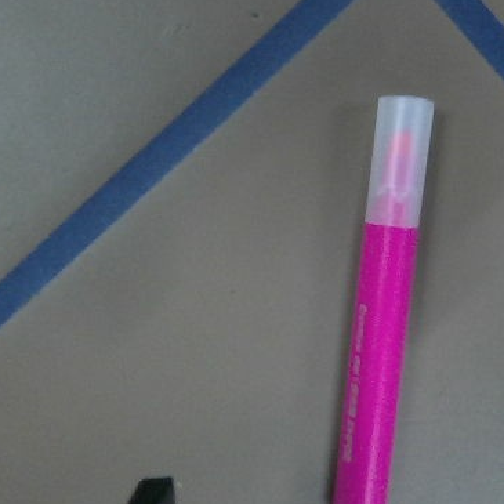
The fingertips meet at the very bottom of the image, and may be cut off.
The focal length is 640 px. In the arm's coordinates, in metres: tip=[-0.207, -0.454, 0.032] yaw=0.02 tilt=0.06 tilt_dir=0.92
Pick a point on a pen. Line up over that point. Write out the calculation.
Pen: pixel (379, 398)
Where the gripper would land: (356, 452)
Error right in the image: about 0.007 m
Error up in the image: about 0.016 m
Image right, in the arm's axes = (cos(yaw), sin(yaw)) = (cos(0.02), sin(0.02)) = (1.000, 0.020)
Image up, in the arm's axes = (-sin(yaw), cos(yaw)) = (-0.020, 1.000)
Move = error right * image right + error up * image up = 0.007 * (1.000, 0.020) + 0.016 * (-0.020, 1.000) = (0.007, 0.016) m
Target = tip + move = (-0.207, -0.454) + (0.007, 0.016) = (-0.200, -0.438) m
Distance to move = sqrt(0.007^2 + 0.016^2) = 0.017 m
Lined up before the move (within 0.02 m)? 0.017 < 0.02, so yes
